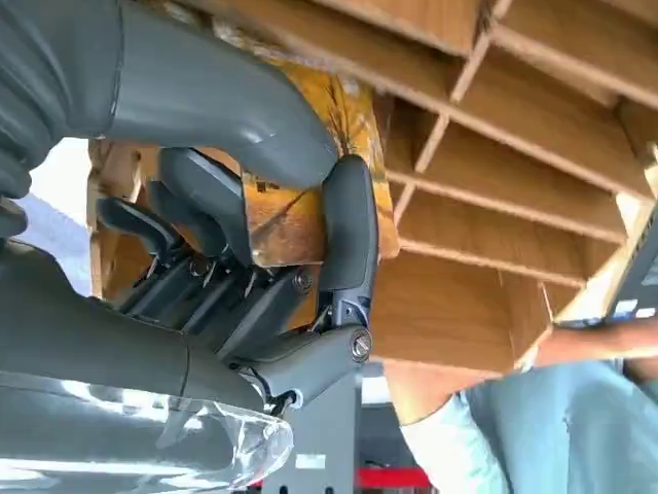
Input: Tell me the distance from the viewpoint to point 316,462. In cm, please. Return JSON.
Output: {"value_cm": 93.6}
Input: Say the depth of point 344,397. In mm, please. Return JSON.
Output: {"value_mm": 1008}
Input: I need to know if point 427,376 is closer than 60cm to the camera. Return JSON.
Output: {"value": true}
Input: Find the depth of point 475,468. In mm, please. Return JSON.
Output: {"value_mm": 535}
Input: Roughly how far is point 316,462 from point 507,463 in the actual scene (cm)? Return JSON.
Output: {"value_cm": 47.0}
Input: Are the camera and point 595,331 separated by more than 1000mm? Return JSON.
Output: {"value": false}
